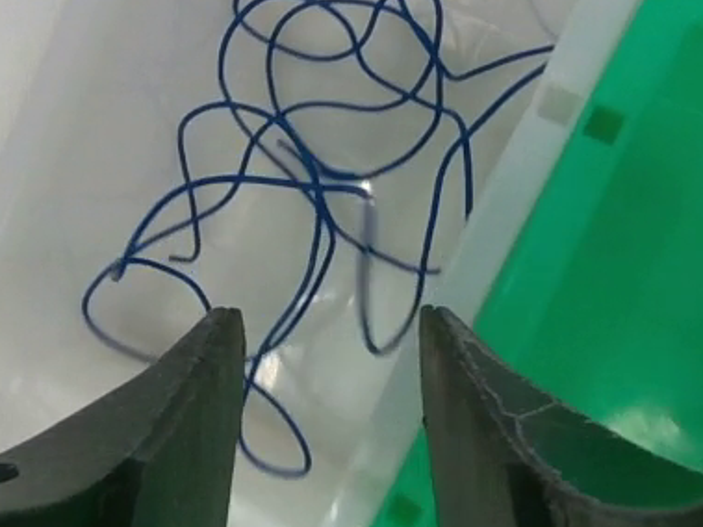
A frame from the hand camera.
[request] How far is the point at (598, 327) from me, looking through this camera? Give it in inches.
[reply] It's roughly 9.2 inches from the lens.
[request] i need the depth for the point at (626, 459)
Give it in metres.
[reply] Around 0.080 metres.
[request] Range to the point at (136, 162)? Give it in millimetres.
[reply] Somewhere near 250 millimetres.
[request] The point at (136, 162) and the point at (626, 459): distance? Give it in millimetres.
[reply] ~201 millimetres
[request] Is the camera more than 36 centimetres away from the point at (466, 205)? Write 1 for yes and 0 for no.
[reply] 0
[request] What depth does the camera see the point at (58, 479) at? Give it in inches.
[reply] Maybe 2.8 inches.
